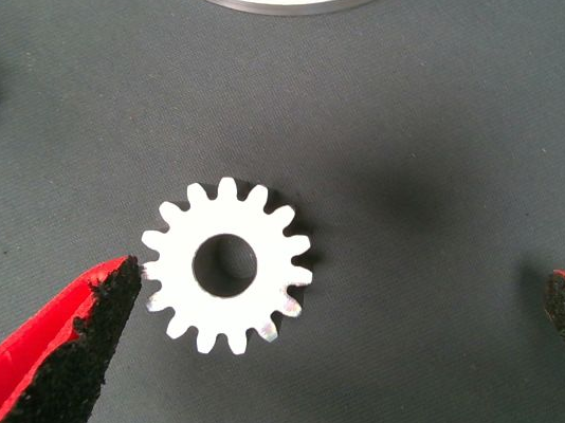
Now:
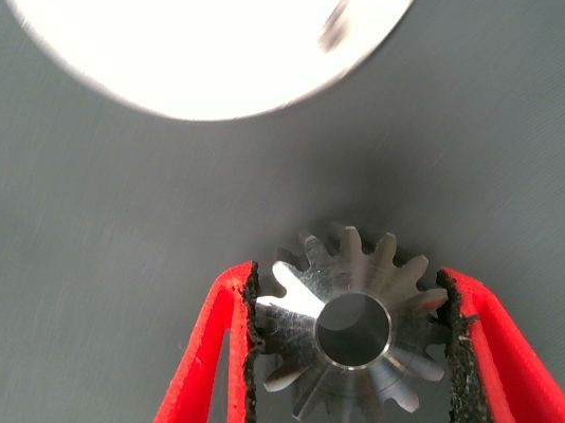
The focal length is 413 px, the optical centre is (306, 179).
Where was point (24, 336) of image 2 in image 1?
[35, 198]
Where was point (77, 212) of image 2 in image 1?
[106, 82]
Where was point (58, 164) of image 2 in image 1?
[95, 32]
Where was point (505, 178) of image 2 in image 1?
[555, 108]
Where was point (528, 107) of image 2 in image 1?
out of view
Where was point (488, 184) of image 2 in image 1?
[536, 113]
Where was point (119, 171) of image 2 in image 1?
[152, 48]
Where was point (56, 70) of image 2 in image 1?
out of view
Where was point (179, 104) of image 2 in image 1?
out of view
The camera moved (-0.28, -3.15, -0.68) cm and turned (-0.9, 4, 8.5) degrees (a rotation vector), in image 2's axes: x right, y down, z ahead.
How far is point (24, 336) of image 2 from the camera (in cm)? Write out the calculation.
Same point in image 1: (35, 198)
Lens distortion: small
Without the rotation = (35, 198) rotated by (0.9, -4, -8.5) degrees = (-2, 236)
Shift in y = 236 − 336 = -100 px
Pixels from centre = 236 − 179 = 57 px
Depth = (focal length × move down − pixels from centre × move ahead) ÷ shift = (413 × (-3.15) − 57 × (-0.68)) ÷ (-100) = (-1300.95 − (-38.76)) ÷ (-100) = -1262.19 ÷ (-100) = 12.6 cm
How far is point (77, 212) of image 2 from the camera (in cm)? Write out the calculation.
Same point in image 1: (106, 82)
Lens distortion: small
Without the rotation = (106, 82) rotated by (0.9, -4, -8.5) degrees = (55, 105)
Shift in y = 105 − 212 = -107 px
Pixels from centre = 105 − 179 = -74 px
Depth = (focal length × move down − pixels from centre × move ahead) ÷ shift = (413 × (-3.15) − (-74) × (-0.68)) ÷ (-107) = (-1300.95 − 50.32) ÷ (-107) = -1351.27 ÷ (-107) = 12.6 cm
